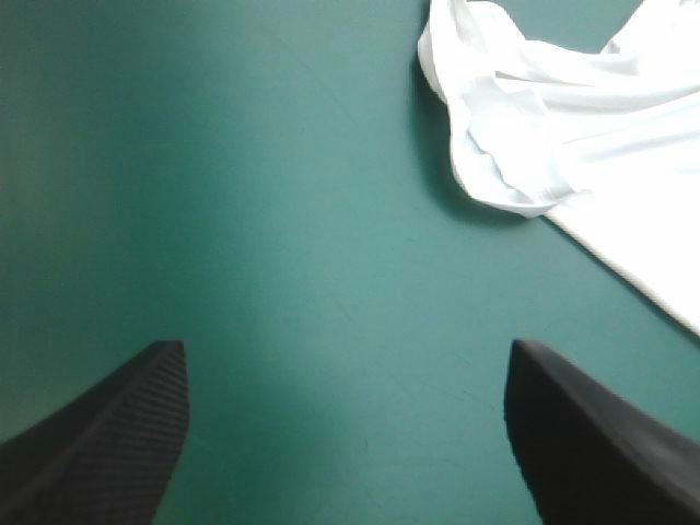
The spot at pixel [458, 395] — depth?
Answer: 13.6 inches
Guess how far the spot at pixel [238, 286] is from the lens.
Answer: 13.8 inches
What's the camera's distance to the spot at pixel [677, 420]?
Answer: 13.9 inches
Tell me the distance from the viewpoint to the spot at pixel [444, 167].
Answer: 15.3 inches
How far from the camera would you say the spot at pixel [266, 384] is?
Answer: 13.2 inches
What's the camera depth reading for the spot at pixel [439, 306]?
Answer: 14.1 inches
Tell me the distance from the camera to the spot at pixel [334, 396].
Answer: 13.2 inches
Using depth, how far is the spot at pixel [238, 286] from the spot at pixel [444, 167]?
Answer: 6.6 inches
